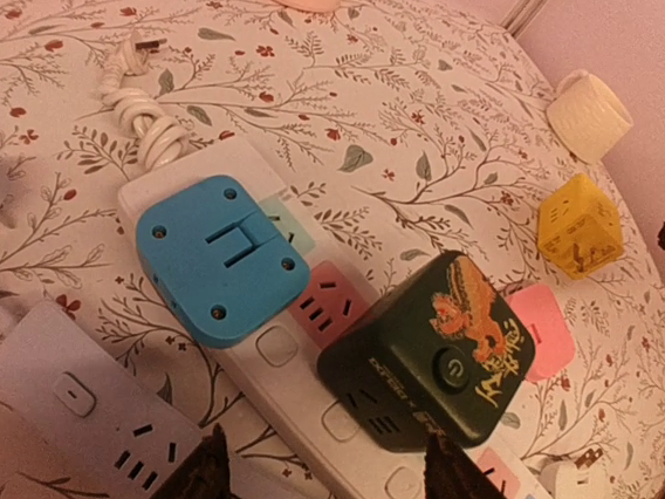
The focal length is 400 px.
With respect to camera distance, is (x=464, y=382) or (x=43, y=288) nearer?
(x=464, y=382)

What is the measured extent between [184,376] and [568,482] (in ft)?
0.793

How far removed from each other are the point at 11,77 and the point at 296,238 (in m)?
0.235

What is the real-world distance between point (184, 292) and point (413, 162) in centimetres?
21.5

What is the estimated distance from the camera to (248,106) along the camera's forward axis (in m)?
0.262

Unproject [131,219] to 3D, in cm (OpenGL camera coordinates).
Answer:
(-8.9, 1.3, -16.2)

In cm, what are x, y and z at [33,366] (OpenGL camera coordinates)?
(-11.4, -4.4, -11.9)

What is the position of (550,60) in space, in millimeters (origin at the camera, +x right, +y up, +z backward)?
(399, 345, -600)

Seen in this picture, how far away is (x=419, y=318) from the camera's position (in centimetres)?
12.2

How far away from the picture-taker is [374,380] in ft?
0.417

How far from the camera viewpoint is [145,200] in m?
0.167

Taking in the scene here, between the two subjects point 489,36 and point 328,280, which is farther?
point 489,36

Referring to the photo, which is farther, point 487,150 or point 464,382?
point 487,150

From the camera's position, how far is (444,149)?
0.325m

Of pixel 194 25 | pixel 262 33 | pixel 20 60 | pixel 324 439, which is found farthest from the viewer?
pixel 262 33

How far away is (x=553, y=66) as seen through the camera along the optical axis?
1.963 feet

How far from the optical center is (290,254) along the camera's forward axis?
164mm

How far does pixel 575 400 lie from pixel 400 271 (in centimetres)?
17.7

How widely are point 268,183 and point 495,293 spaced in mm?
120

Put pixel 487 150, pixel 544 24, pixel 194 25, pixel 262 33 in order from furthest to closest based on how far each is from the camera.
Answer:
pixel 544 24, pixel 487 150, pixel 262 33, pixel 194 25

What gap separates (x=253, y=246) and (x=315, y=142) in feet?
0.428

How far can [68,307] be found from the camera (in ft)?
0.520

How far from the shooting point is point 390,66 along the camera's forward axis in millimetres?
360
